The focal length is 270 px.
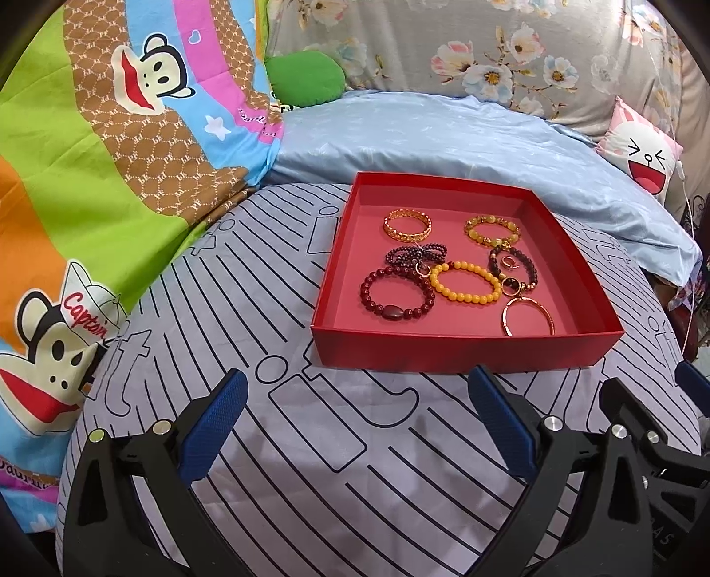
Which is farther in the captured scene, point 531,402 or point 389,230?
point 389,230

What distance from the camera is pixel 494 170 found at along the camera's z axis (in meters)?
0.388

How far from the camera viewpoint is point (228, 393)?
0.315 feet

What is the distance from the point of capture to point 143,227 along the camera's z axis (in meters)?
0.272

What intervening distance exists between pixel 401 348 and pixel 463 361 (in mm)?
47

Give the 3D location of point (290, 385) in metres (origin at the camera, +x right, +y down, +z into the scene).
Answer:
(-0.047, 0.070, 0.186)

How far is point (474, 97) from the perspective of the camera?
86.0 centimetres

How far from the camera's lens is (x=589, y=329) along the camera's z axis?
17.9 cm

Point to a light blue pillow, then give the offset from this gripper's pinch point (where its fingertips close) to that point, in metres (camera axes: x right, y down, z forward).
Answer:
(444, 133), offset (0.201, -0.383, 0.390)

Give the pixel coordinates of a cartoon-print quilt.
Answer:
(89, 178)

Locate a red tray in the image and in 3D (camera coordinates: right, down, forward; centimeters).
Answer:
(462, 351), at (6.7, 3.9, 15.9)

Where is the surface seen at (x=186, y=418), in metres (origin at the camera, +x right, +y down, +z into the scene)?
(-0.057, 0.044, 0.072)

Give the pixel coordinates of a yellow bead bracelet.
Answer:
(466, 282)

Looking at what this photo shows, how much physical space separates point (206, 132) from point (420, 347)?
0.469 meters

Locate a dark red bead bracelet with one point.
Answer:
(397, 298)

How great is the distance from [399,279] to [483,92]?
112.8 centimetres

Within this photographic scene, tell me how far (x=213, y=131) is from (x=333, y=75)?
75.9 centimetres

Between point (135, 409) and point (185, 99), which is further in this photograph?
point (185, 99)

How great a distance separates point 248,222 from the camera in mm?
346

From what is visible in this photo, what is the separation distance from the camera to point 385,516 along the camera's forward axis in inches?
4.73

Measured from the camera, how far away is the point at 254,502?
12.5cm

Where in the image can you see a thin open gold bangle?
(528, 315)
